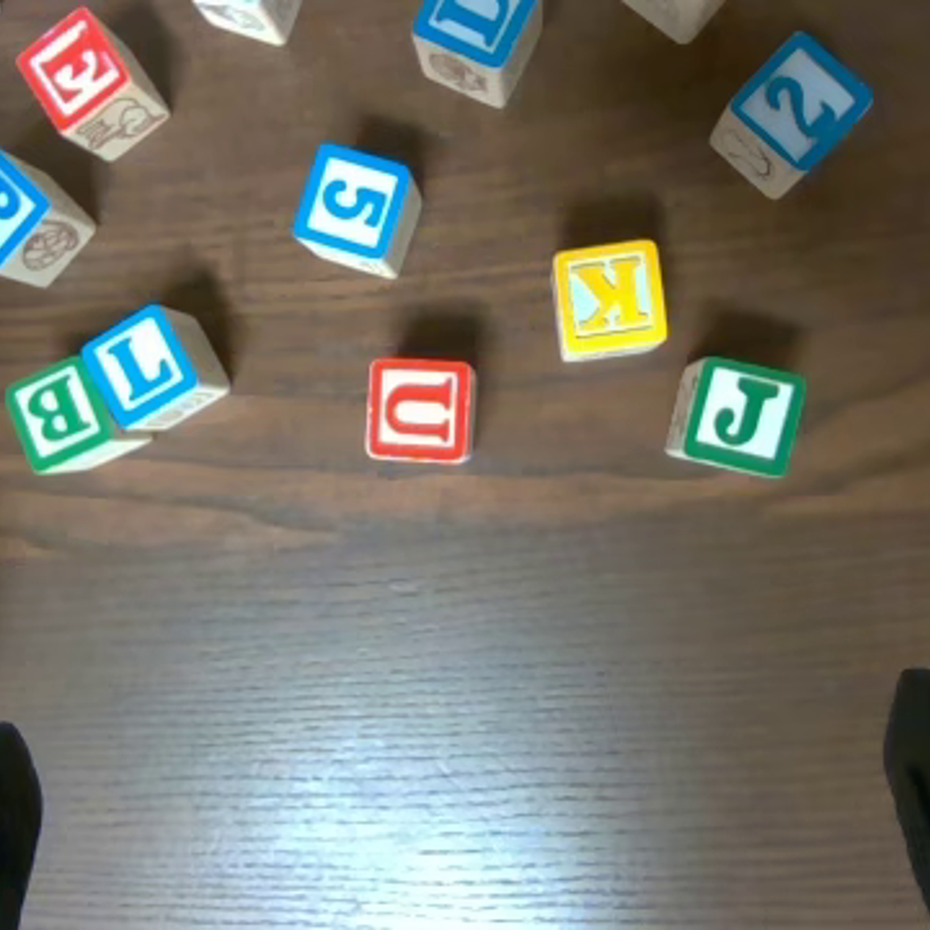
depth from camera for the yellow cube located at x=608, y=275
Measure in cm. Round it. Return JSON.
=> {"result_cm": 24}
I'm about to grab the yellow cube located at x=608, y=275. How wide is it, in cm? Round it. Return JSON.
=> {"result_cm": 3}
